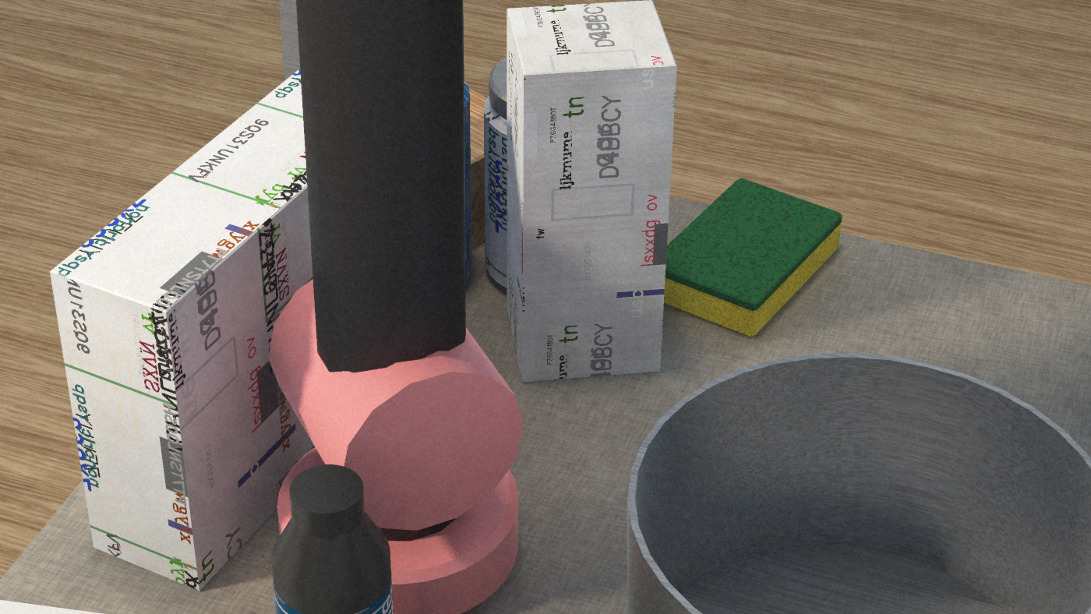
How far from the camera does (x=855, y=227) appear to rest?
2787 millimetres

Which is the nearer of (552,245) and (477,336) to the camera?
(552,245)

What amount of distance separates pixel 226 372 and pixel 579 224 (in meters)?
0.204

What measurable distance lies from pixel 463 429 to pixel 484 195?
29.7cm

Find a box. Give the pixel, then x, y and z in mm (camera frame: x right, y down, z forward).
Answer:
[587, 187], at (21, -59, 1046)

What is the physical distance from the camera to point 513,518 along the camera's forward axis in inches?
38.77

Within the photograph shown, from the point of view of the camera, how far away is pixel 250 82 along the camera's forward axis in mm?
3065

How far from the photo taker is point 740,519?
3.249 ft

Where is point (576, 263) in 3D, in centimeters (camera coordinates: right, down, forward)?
(1.5, -2.2, 107.3)

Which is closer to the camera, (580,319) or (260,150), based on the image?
(260,150)

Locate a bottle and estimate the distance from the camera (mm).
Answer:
(330, 549), 866 mm

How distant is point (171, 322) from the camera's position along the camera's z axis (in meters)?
0.898

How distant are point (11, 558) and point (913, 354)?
1.392 meters

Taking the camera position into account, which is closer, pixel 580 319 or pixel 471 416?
pixel 471 416

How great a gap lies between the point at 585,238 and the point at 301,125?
15.5 centimetres

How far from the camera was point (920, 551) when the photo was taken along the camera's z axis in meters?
1.001

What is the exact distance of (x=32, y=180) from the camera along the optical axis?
2.856 metres

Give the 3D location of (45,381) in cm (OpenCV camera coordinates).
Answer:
(-58.9, 8.8, 251.5)

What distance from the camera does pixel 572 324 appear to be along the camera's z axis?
3.595 feet
